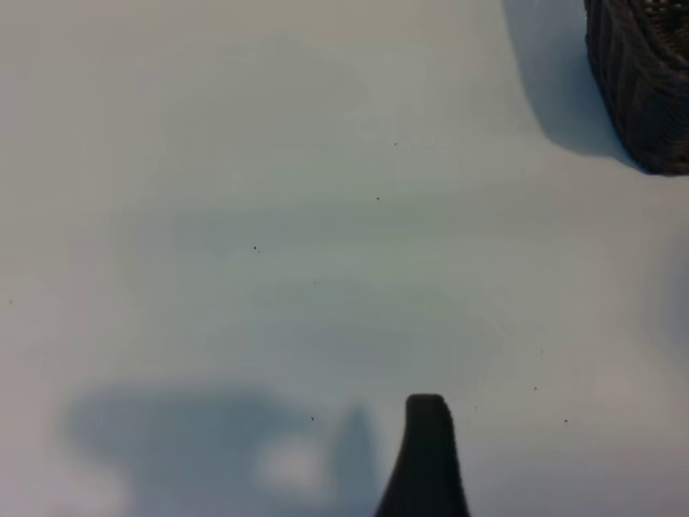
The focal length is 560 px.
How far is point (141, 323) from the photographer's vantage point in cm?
33.7

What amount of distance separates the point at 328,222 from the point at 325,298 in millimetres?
54

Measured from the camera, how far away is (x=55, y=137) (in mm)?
404

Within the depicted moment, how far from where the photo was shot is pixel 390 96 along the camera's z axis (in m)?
0.418

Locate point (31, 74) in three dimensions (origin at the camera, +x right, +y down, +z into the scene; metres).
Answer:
(-0.246, -0.131, 0.433)

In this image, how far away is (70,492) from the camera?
0.293 meters

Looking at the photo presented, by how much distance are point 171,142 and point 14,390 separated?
7.33 inches

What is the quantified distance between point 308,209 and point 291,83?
114 mm

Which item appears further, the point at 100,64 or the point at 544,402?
the point at 100,64

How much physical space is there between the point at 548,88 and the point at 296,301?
25.0 centimetres

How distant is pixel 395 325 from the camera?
334mm

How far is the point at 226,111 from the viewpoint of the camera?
1.352 ft

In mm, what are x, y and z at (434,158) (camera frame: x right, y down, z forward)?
(58, -60, 390)

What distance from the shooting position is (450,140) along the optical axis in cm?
39.8

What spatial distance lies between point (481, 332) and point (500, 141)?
0.474 feet

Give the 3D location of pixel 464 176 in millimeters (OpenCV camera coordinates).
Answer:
(78, -47, 383)

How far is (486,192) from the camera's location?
37.7cm

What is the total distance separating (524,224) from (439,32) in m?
0.184

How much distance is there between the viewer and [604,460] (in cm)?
29.9
